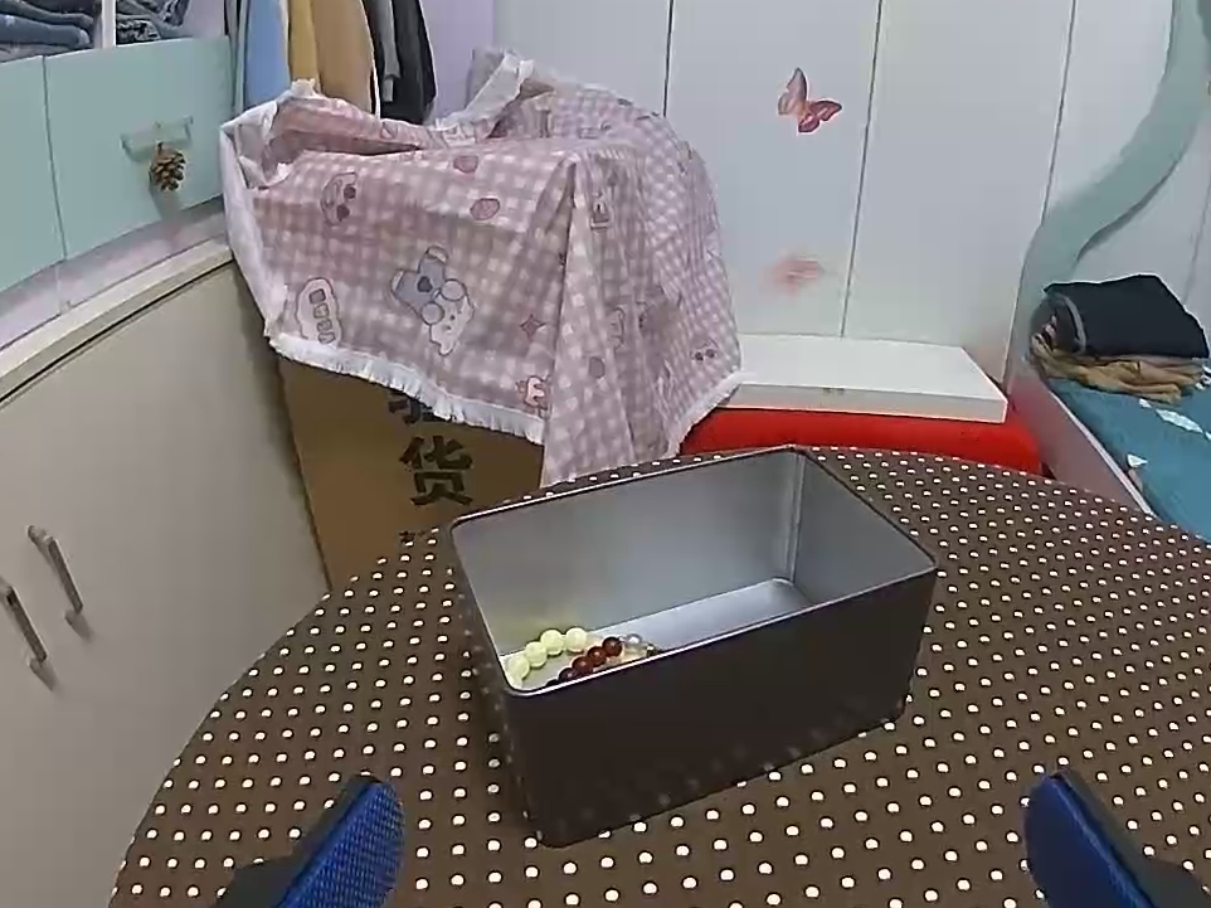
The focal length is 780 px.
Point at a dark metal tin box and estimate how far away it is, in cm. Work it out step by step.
Location: (651, 564)
Edges: (658, 469), (759, 772)
Size in pixels = sqrt((759 - 658)^2 + (772 - 469)^2) = 319 px
Physical size ≈ 11.6 cm
Depth = focal length * physical size / size in pixels = 780 * 11.6 / 319 = 28.4 cm
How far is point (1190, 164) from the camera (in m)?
1.316
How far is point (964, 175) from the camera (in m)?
1.397
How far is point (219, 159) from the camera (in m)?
0.714
